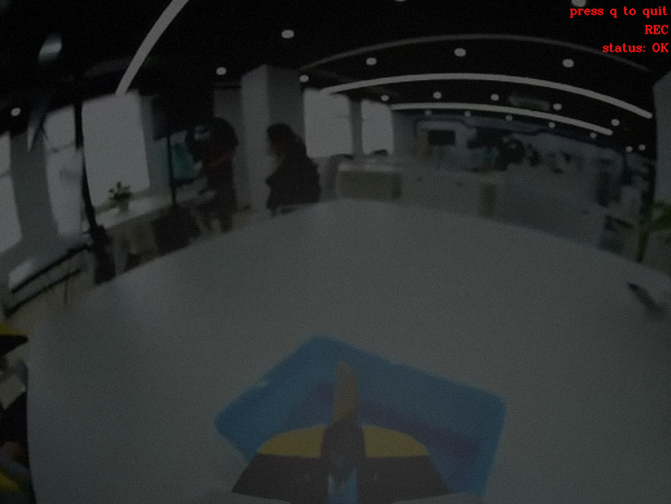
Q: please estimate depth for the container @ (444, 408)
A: It's roughly 0.18 metres from the lens.
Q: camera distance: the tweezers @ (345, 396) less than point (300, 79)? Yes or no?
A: yes
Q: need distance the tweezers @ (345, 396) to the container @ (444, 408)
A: Around 0.15 metres, point to point.
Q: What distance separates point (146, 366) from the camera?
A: Around 0.27 metres.
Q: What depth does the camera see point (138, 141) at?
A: I'd estimate 3.15 metres.
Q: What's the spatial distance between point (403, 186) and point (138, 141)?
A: My estimate is 3.65 metres.
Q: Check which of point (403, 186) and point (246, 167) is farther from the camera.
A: Point (246, 167), by depth.
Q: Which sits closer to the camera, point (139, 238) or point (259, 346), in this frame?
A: Point (259, 346) sits closer.
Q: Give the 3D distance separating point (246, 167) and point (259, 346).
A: My estimate is 4.26 metres.
